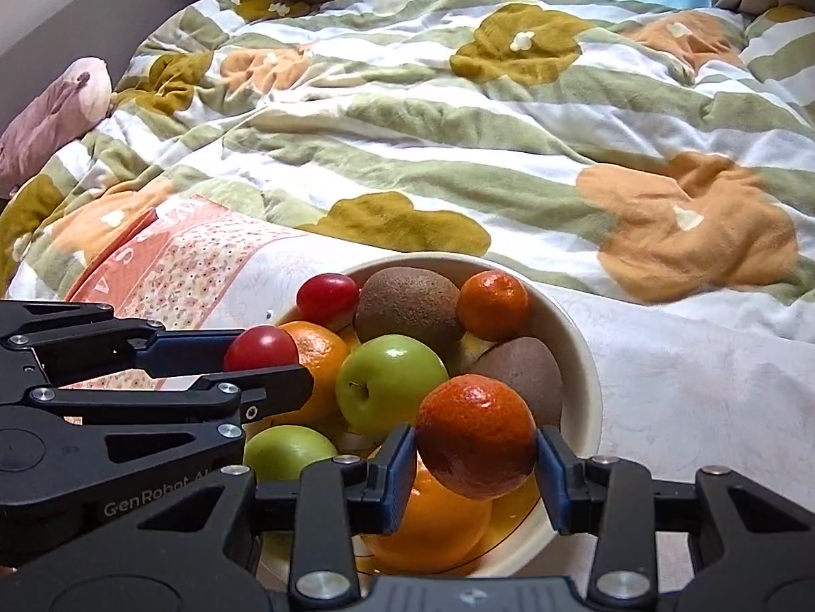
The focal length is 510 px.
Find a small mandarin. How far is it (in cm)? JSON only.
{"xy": [493, 304], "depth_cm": 25.9}
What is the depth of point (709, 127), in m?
0.63
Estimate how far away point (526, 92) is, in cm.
74.8
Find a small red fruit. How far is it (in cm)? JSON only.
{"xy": [327, 297], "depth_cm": 27.7}
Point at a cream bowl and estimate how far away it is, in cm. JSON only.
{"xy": [584, 368], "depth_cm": 24.1}
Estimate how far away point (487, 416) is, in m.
0.13
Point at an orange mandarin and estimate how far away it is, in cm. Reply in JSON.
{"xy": [476, 438], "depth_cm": 13.1}
